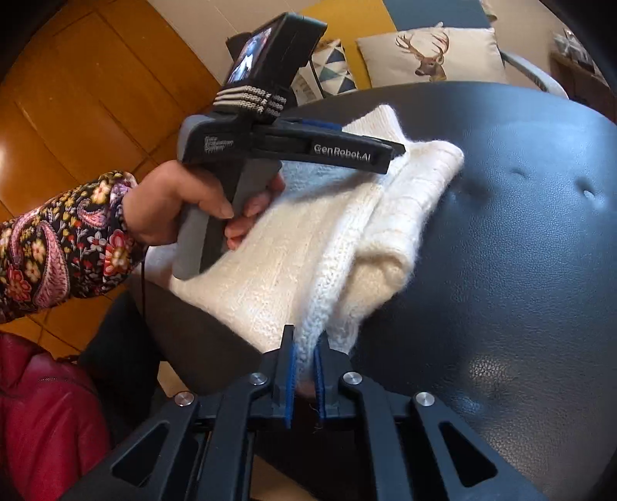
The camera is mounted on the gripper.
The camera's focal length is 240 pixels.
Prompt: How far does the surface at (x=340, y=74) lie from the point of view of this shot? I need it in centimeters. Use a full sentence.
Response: The depth of the surface at (x=340, y=74) is 65.3 centimeters.

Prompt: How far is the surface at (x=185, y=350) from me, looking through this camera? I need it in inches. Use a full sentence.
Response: The z-distance from the camera to the surface at (x=185, y=350) is 7.9 inches.

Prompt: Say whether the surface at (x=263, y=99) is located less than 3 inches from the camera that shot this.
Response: No

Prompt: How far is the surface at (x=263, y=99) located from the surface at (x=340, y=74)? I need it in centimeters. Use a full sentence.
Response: Going straight from the surface at (x=263, y=99) to the surface at (x=340, y=74) covers 83.6 centimeters.

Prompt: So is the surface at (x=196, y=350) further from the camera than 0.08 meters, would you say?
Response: Yes

